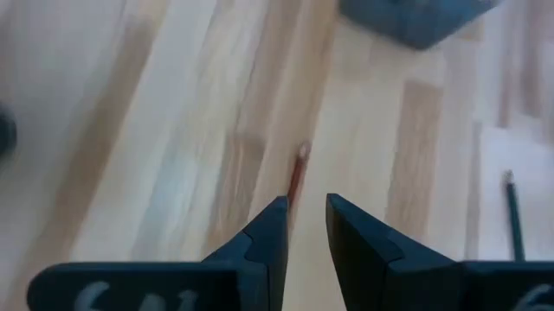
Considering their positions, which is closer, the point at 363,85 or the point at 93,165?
the point at 93,165

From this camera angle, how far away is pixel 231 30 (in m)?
0.29

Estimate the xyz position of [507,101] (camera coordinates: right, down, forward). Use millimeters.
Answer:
(271, -68, 330)

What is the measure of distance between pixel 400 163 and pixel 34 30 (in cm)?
37.4

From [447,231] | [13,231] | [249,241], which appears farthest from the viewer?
[447,231]

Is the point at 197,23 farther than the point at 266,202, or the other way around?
the point at 197,23

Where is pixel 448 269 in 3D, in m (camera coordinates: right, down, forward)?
(0.024, 0.016, 0.039)

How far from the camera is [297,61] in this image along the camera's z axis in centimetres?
29.5

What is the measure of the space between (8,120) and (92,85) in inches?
2.73

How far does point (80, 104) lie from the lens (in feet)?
0.82

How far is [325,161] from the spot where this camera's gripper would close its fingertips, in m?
0.17

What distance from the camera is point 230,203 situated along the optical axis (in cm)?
25.5

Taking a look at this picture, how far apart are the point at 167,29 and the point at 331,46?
0.559ft

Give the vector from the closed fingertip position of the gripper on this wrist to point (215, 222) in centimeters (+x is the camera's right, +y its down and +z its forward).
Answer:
(-6.7, 3.8, 14.0)

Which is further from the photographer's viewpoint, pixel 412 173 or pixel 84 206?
pixel 412 173

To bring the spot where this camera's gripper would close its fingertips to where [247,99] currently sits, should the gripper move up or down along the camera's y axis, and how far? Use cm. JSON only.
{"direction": "up", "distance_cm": 7.7}

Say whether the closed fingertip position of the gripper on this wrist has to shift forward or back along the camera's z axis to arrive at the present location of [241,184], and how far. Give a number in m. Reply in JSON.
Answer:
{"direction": "forward", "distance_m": 0.150}

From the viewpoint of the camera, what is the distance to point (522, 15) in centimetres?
36.1

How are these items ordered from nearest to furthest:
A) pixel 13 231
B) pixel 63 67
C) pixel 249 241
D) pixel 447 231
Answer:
pixel 249 241, pixel 13 231, pixel 63 67, pixel 447 231

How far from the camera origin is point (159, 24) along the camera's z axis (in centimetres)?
27.8

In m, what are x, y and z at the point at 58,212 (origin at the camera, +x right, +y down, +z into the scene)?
(-0.184, 0.044, 0.230)

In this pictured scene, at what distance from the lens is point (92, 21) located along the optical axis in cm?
26.7

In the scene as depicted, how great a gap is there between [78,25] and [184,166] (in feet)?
0.56

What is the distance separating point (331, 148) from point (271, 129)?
63 mm

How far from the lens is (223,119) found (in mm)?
269

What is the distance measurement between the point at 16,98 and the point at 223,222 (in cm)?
21.1

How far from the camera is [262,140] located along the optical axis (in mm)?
272
